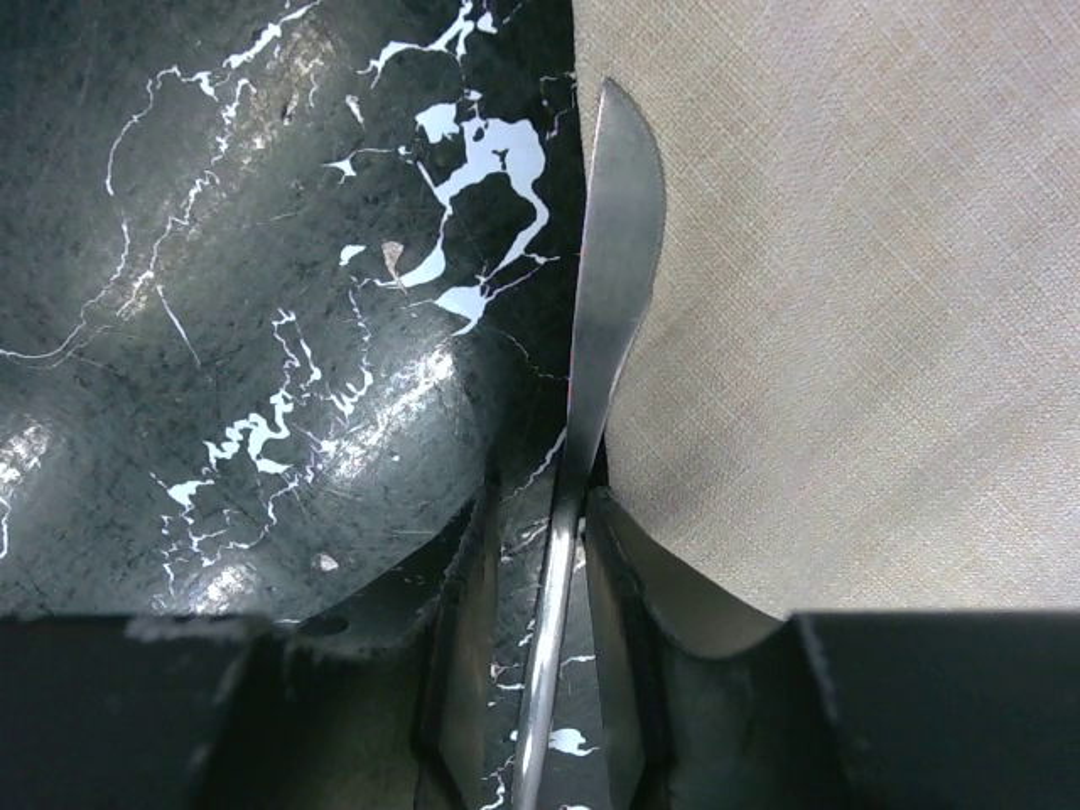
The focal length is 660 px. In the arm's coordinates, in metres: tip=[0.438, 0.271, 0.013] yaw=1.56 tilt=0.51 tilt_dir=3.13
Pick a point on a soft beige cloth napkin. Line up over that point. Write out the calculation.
Soft beige cloth napkin: at (846, 431)
Where the gripper would land: (539, 492)
Gap right in the image ≈ 0.065 m
Gap up in the image ≈ 0.018 m
Image right, in the arm's axes = (cos(yaw), sin(yaw)) = (cos(1.56), sin(1.56)) = (0.011, 1.000)
Image up, in the arm's axes = (-sin(yaw), cos(yaw)) = (-1.000, 0.011)
Move = gap right × image right + gap up × image up = 0.065 × (0.011, 1.000) + 0.018 × (-1.000, 0.011) = (-0.017, 0.065) m
Target = tip + move = (0.438, 0.271) + (-0.017, 0.065) = (0.421, 0.336) m
Length of the move = √((-0.017)² + 0.065²) = 0.067 m
Lined up already (within 0.02 m)? 0.067 ≥ 0.02, so no
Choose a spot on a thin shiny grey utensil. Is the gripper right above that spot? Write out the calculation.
Thin shiny grey utensil: at (625, 206)
Where the gripper would land: (539, 492)
Gap right in the image ≈ 0.016 m
Gap up in the image ≈ 0.063 m
Image right, in the arm's axes = (cos(yaw), sin(yaw)) = (cos(1.56), sin(1.56)) = (0.011, 1.000)
Image up, in the arm's axes = (-sin(yaw), cos(yaw)) = (-1.000, 0.011)
Move = gap right × image right + gap up × image up = 0.016 × (0.011, 1.000) + 0.063 × (-1.000, 0.011) = (-0.063, 0.017) m
Target = tip + move = (0.438, 0.271) + (-0.063, 0.017) = (0.375, 0.288) m
Length of the move = √((-0.063)² + 0.017²) = 0.065 m
Lined up (within 0.02 m)? 0.065 ≥ 0.02, so no
